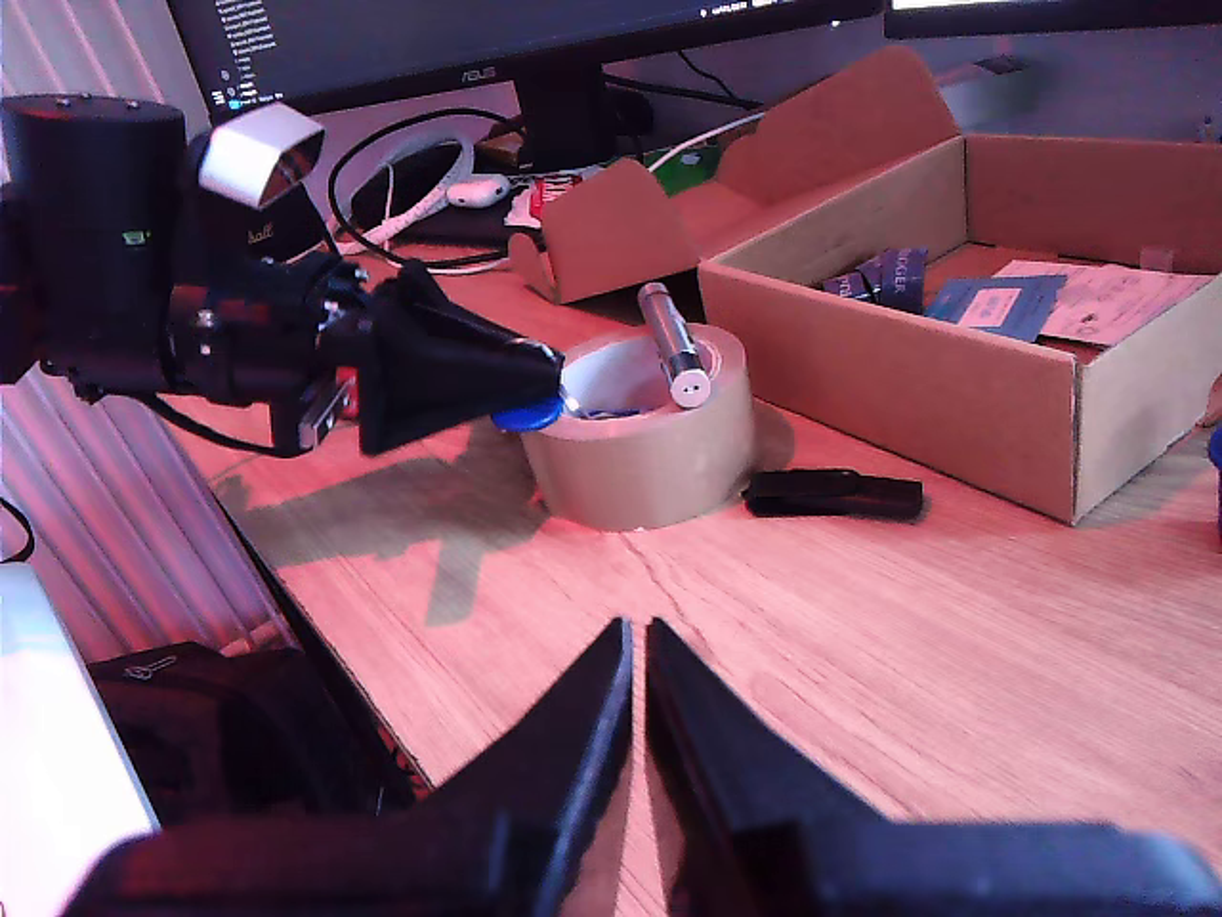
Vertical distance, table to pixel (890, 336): 0.057 m
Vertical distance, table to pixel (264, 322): 0.120 m
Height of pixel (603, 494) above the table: 0.018 m
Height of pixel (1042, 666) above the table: 0.000 m
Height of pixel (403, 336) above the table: 0.102 m
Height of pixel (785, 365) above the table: 0.023 m
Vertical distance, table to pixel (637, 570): 0.000 m
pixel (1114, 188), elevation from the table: 0.037 m
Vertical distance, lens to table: 0.230 m
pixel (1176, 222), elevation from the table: 0.024 m
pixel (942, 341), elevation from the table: 0.062 m
